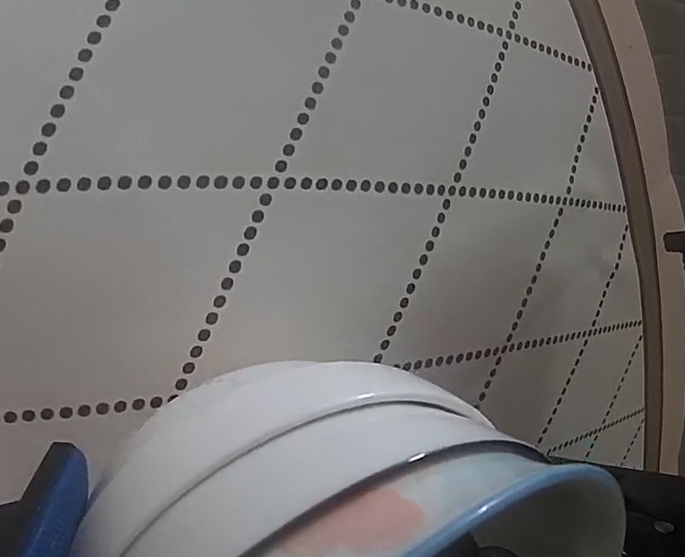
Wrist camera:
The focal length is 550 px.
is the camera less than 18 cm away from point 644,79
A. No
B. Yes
A

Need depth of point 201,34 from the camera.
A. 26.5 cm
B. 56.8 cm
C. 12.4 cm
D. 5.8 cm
C

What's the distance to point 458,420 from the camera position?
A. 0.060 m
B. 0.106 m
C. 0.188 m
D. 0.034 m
B

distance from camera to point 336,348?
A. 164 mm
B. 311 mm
A

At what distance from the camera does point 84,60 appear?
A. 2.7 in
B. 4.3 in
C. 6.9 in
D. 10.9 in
B

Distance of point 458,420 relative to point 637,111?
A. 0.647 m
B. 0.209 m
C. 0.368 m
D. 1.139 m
B

